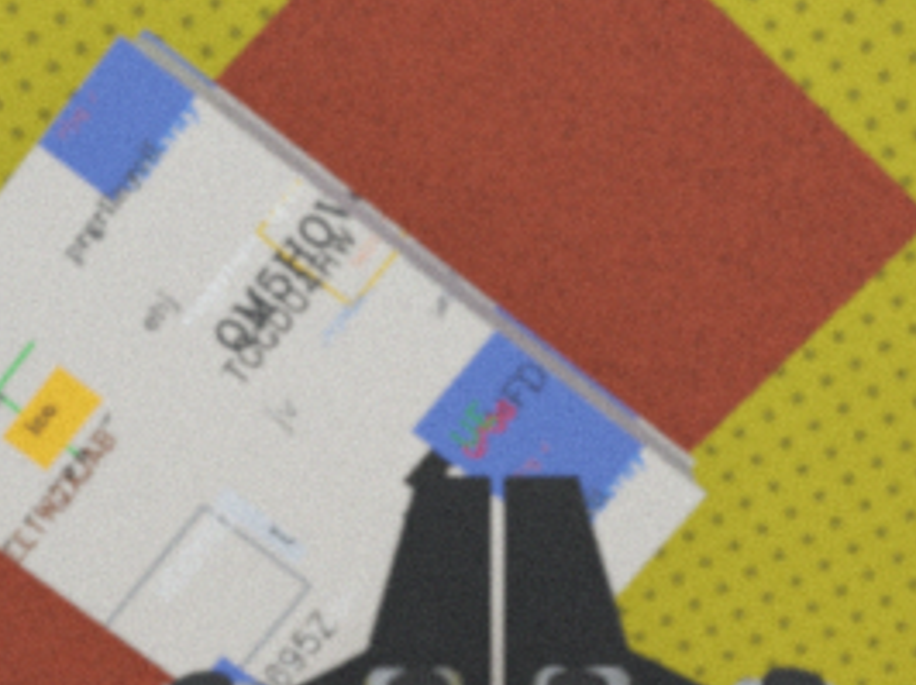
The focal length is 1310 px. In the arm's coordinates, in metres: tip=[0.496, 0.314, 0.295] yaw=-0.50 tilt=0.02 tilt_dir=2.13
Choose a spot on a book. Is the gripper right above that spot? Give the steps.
Book: at (225, 387)
Where the gripper would land: (516, 119)
Gap right in the image ≈ -0.098 m
Gap up in the image ≈ -0.086 m
Image right, in the arm's axes = (cos(yaw), sin(yaw)) = (cos(-0.50), sin(-0.50)) = (0.878, -0.479)
Image up, in the arm's axes = (-sin(yaw), cos(yaw)) = (0.479, 0.878)
Move = gap right × image right + gap up × image up = -0.098 × (0.878, -0.479) + (-0.086) × (0.479, 0.878) = (-0.127, -0.029) m
New position = tip + move = (0.496, 0.314) + (-0.127, -0.029) = (0.369, 0.285) m
Length of the move = √((-0.127)² + (-0.029)²) = 0.130 m
Lined up (within 0.02 m)? 0.130 ≥ 0.02, so no
